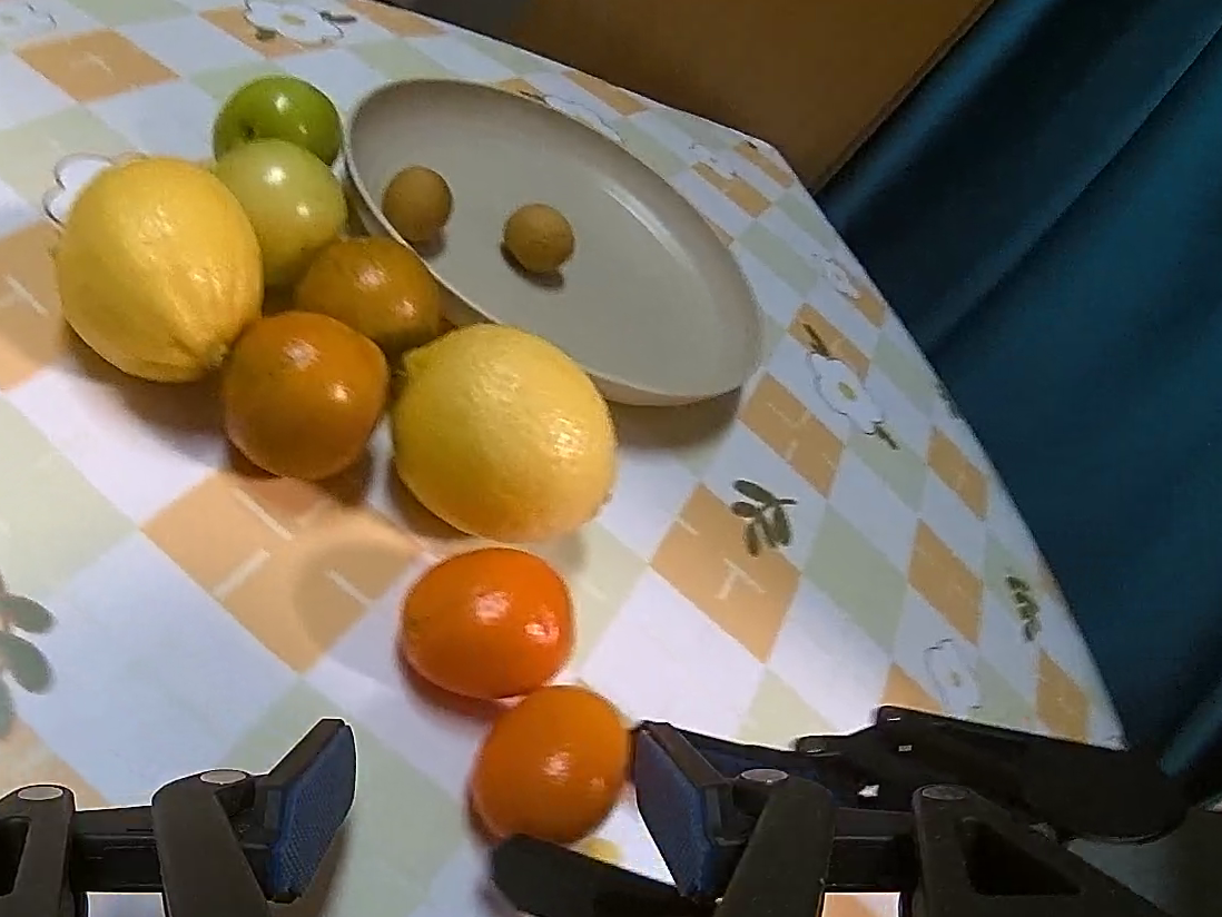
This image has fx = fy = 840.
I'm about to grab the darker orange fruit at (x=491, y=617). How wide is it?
4.2 cm.
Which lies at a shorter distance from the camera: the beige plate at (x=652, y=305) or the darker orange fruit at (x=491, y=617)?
The darker orange fruit.
